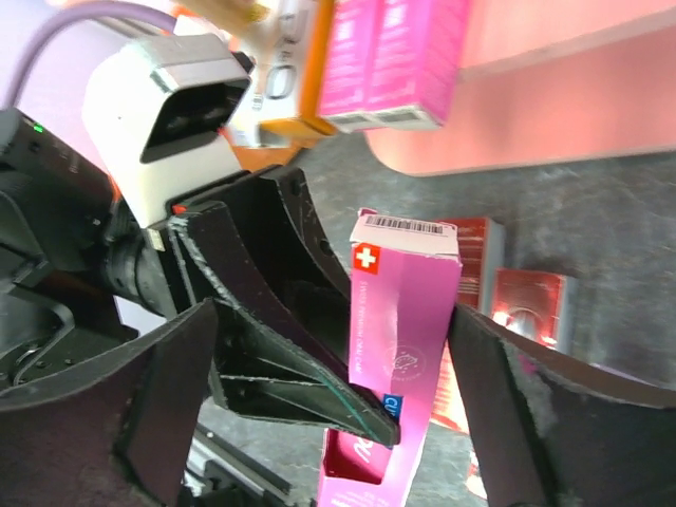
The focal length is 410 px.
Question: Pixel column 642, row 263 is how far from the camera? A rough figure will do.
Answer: 32 cm

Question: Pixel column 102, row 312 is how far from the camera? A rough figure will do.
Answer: 24 cm

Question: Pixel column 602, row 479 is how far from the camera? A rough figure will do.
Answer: 7 cm

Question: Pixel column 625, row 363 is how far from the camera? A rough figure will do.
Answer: 32 cm

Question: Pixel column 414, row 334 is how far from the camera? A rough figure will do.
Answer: 14 cm

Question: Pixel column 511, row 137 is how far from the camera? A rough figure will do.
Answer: 38 cm

